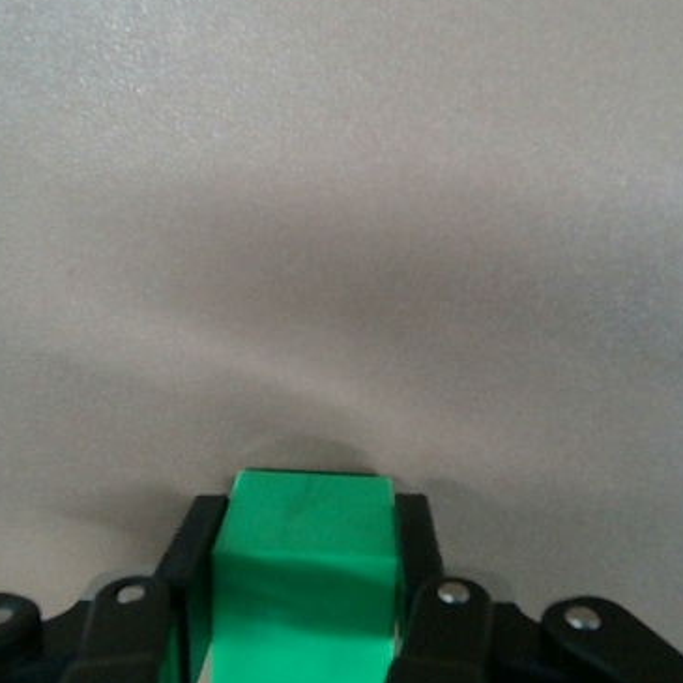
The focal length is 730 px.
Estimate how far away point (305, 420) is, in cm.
15.2
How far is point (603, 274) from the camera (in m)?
0.15
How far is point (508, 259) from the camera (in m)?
0.15
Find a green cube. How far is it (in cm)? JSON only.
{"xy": [300, 616], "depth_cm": 12.6}
